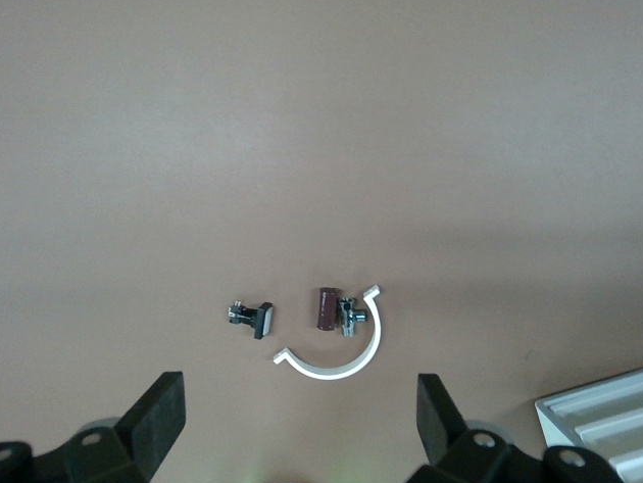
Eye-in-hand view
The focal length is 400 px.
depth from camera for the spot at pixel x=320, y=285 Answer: 24.2in
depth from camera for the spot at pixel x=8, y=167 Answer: 23.7in
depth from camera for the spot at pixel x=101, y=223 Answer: 24.0in
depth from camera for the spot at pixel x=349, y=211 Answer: 23.5in
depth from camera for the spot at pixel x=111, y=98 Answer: 22.9in
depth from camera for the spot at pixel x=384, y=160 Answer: 23.0in
